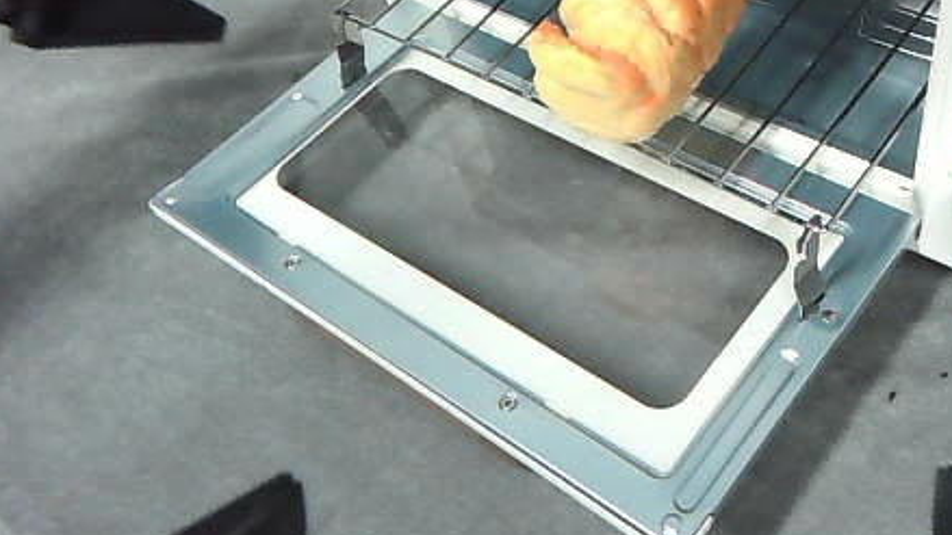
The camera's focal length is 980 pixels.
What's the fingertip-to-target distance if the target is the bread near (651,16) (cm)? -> 25.7 cm
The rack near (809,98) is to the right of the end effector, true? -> yes
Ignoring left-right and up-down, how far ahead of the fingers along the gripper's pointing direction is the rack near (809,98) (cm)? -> 33.3 cm
